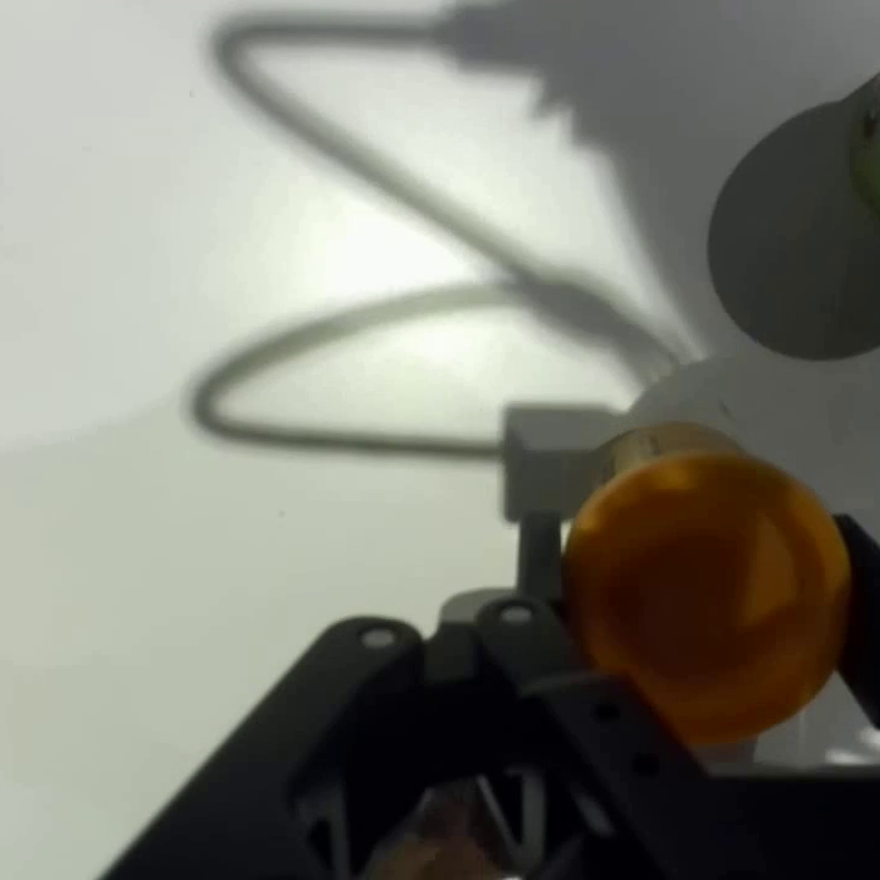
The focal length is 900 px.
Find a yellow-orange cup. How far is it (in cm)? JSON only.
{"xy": [709, 578], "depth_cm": 14.8}
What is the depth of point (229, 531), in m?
0.225
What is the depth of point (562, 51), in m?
0.186
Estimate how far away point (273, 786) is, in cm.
9.1
